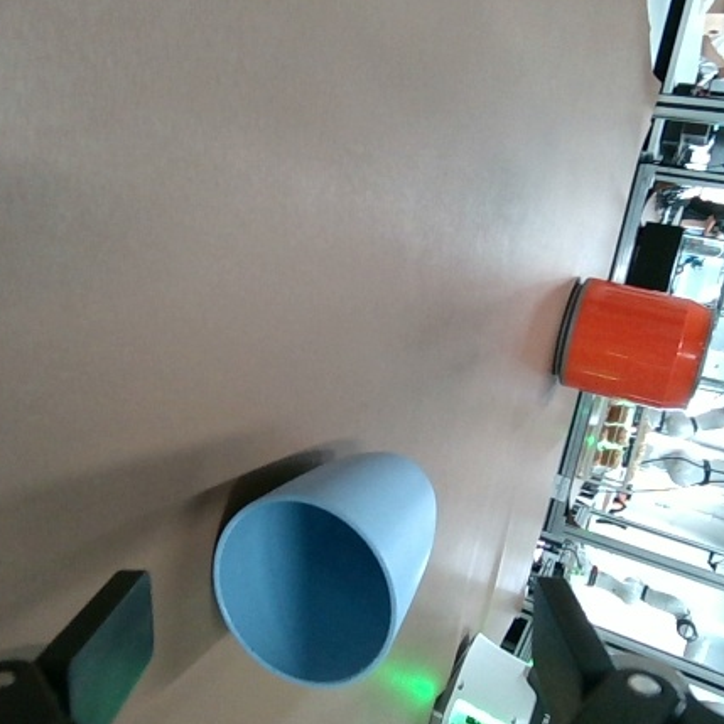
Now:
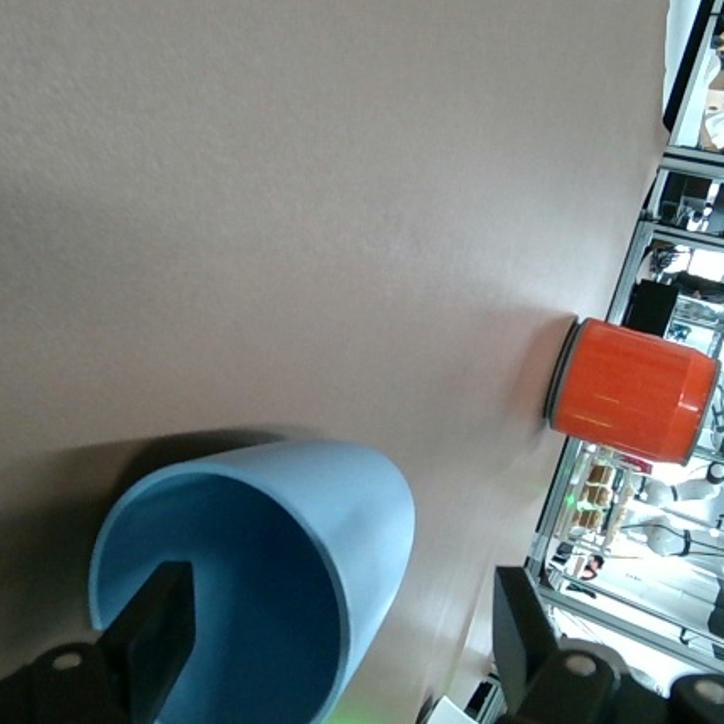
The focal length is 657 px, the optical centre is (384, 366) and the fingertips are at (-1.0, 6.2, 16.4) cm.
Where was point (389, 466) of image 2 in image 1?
[414, 469]
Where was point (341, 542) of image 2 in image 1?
[384, 537]
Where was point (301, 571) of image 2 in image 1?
[355, 553]
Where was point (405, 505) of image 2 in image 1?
[429, 498]
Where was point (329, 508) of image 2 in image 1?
[375, 517]
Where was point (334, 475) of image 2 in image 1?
[374, 485]
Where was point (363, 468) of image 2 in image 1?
[395, 474]
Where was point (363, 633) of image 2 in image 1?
[406, 596]
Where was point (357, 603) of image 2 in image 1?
[400, 578]
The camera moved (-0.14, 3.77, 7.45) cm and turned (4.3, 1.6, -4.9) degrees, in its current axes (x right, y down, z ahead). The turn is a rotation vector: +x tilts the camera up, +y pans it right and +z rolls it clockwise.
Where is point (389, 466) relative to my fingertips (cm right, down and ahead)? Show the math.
In image 1: (414, 469)
Lens distortion: small
Corrected for the turn = (414, 469) rotated by (-4.3, -1.6, 4.9) degrees = (385, 522)
Parallax in y = 522 - 466 = 56 px
Pixels from centre = 522 - 366 = 156 px
Depth = (focal length * move down - pixels from centre * move ahead) / parallax = (657 * 3.77 - 156 * 7.45) / 56 = (2476.89 - 1162.2) / 56 = 1314.69 / 56 = 23.5 cm
Right of the camera = (x - centre x) * depth / focal length = (389 - 384) * 23.5 / 657 = 0.2 cm
Down from the camera = (y - centre y) * depth / focal length = (466 - 366) * 23.5 / 657 = 3.6 cm
Offset = (right, down, depth) - fingertips = (0.2, 3.6, 23.5) - (-1.0, 6.2, 16.4) = (1.2, -2.6, 7.1) cm
If I closed now, would that point be between the fingertips? no
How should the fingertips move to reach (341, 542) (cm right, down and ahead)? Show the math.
In image 1: (384, 537)
Lens distortion: small
Corrected for the turn = (384, 537) rotated by (-4.3, -1.6, 4.9) degrees = (348, 589)
Parallax in y = 589 - 542 = 47 px
Pixels from centre = 589 - 366 = 223 px
Depth = (focal length * move down - pixels from centre * move ahead) / parallax = (657 * 3.77 - 223 * 7.45) / 47 = (2476.89 - 1661.35) / 47 = 815.54 / 47 = 17.4 cm
Right of the camera = (x - centre x) * depth / focal length = (341 - 384) * 17.4 / 657 = -1.1 cm
Down from the camera = (y - centre y) * depth / focal length = (542 - 366) * 17.4 / 657 = 4.7 cm
Offset = (right, down, depth) - fingertips = (-1.1, 4.7, 17.4) - (-1.0, 6.2, 16.4) = (-0.1, -1.5, 1.0) cm
If I closed now, would that point be between the fingertips? maybe
